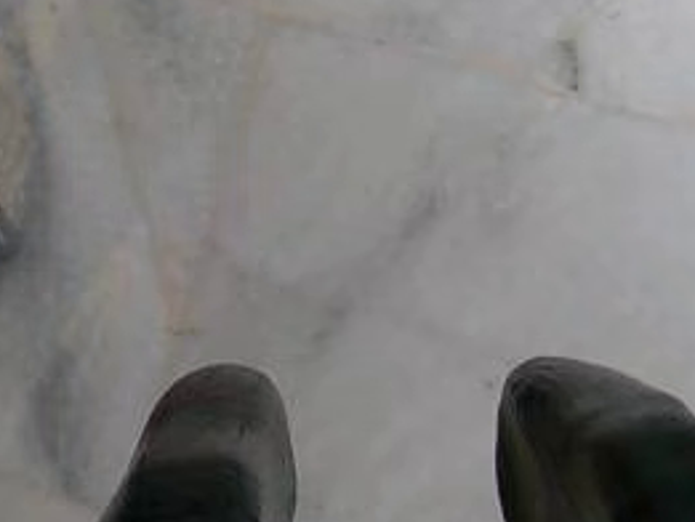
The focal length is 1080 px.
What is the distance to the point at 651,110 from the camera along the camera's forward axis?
682mm

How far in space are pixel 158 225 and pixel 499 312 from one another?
0.712ft

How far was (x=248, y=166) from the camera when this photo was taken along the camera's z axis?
2.205ft

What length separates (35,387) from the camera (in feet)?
2.125

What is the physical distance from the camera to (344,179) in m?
0.672

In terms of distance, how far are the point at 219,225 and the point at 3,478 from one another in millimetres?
205

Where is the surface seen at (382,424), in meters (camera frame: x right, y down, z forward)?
(0.021, 0.100, 0.649)

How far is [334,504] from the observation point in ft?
2.101

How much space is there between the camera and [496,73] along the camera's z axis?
684 mm

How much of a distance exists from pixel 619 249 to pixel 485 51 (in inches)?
5.82

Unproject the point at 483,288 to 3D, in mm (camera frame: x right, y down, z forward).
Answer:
(82, 18, 663)

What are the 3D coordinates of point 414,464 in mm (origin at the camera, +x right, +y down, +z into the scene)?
(40, 123, 645)

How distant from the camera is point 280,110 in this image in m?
0.678

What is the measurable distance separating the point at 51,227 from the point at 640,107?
0.373 m

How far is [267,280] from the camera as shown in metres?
0.661

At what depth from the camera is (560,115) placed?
680mm

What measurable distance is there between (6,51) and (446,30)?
0.279 m

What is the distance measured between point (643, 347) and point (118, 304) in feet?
1.055
